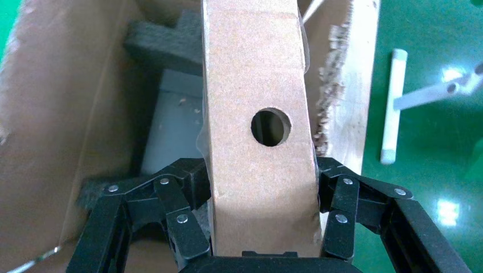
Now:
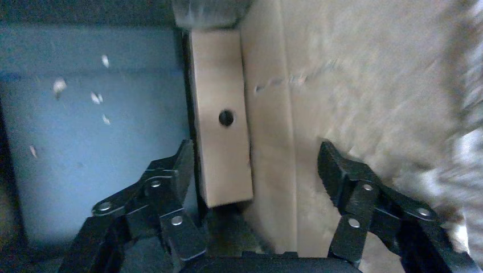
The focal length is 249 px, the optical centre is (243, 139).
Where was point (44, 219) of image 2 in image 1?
[150, 162]
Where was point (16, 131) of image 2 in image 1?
[157, 115]
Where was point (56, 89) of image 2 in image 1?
[180, 102]
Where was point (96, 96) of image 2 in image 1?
[197, 110]
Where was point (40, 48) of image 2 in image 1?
[182, 81]
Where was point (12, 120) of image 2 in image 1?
[158, 110]
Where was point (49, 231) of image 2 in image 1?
[150, 170]
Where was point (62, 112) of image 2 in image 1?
[179, 113]
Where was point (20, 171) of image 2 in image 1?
[151, 135]
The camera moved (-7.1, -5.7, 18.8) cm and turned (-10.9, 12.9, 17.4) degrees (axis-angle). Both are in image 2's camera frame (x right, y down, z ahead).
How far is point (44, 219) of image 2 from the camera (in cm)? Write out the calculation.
Same point in image 1: (150, 162)
Lens distortion: small
With the camera's turn undone = (150, 162) rotated by (10.9, -12.9, -17.4) degrees = (87, 154)
Shift in y = 154 - 219 = -65 px
Pixels from centre = 154 - 139 = 15 px
Depth = (focal length * move down - pixels from centre * move ahead) / shift = (249 * (-5.7) - 15 * 18.8) / (-65) = (-1419.3 - 282) / (-65) = -1701.3 / (-65) = 26.2 cm
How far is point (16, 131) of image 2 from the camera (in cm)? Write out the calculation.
Same point in image 1: (157, 115)
Lens distortion: small
With the camera's turn undone = (157, 115) rotated by (10.9, -12.9, -17.4) degrees = (73, 101)
Shift in x = 73 - 16 = 57 px
Pixels from centre = 73 - 243 = -170 px
Depth = (focal length * move right - pixels from centre * move ahead) / shift = (249 * (-7.1) - (-170) * 18.8) / 57 = (-1767.9 - (-3196)) / 57 = 1428.1 / 57 = 25.1 cm
